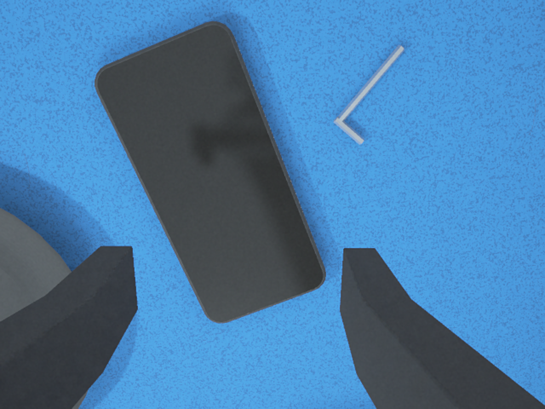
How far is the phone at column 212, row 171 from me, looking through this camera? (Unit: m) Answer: Close to 0.245 m.
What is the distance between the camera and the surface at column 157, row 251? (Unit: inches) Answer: Around 10.4 in.
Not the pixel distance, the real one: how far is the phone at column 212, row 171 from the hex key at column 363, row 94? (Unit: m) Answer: Somewhere around 0.089 m.
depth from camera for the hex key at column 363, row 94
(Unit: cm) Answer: 24.0 cm.
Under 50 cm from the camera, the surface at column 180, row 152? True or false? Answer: True
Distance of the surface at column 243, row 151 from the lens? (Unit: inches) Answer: 9.5 in, roughly.
